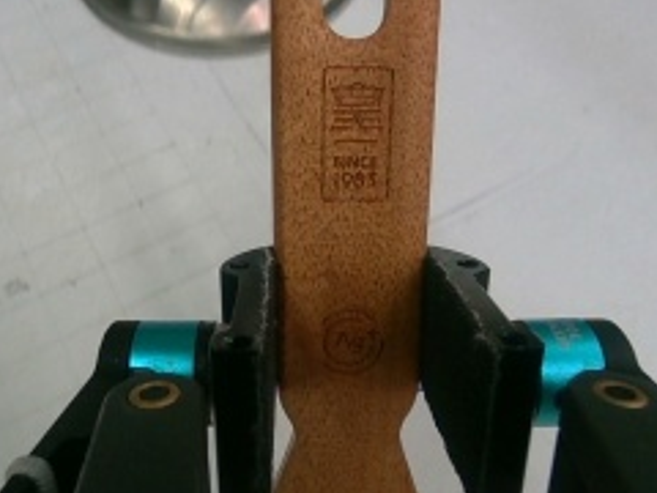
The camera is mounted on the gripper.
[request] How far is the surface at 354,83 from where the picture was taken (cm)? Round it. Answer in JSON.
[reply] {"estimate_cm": 8}
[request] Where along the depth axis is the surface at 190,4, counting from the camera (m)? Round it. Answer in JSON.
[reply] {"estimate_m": 0.28}
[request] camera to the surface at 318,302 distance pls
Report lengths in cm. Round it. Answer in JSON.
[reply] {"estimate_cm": 9}
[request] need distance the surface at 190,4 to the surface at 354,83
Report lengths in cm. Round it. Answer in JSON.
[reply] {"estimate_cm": 22}
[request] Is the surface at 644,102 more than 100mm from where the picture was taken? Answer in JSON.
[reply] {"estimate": true}
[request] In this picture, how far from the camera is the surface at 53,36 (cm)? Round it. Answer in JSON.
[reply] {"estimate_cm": 27}
